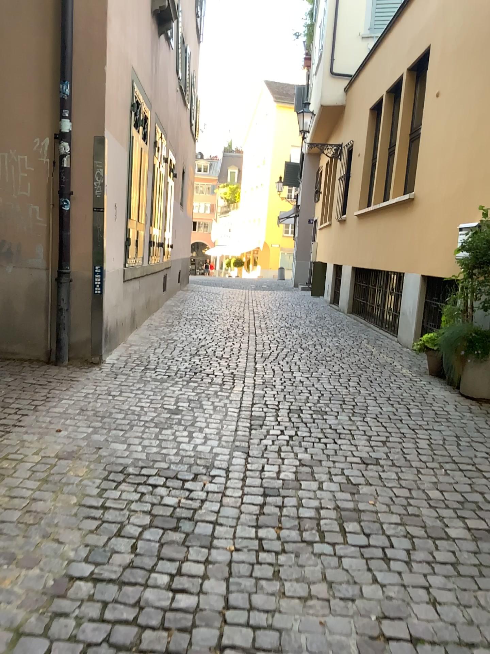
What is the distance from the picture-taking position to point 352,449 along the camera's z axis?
3.42 m

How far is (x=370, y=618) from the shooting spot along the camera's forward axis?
1838 mm

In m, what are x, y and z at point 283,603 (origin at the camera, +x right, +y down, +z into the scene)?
(0.14, 0.99, 1.90)

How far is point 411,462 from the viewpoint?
326 centimetres

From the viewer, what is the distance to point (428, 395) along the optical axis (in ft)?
15.7

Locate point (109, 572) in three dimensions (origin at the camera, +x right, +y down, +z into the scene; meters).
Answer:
(-0.49, 0.93, 2.00)

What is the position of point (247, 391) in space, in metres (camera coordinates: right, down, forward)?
(0.03, 0.60, 4.59)

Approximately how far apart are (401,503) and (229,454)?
102 centimetres

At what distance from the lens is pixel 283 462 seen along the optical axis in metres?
3.18

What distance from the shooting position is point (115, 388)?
4.34m

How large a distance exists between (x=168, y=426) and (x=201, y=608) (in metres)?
1.81

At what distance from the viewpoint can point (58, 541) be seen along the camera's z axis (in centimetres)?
217

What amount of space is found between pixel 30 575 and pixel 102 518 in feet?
1.49

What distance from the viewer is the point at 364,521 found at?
252cm

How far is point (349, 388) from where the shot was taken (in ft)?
15.9

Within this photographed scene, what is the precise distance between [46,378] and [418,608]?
3.43m

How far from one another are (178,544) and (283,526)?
489 millimetres
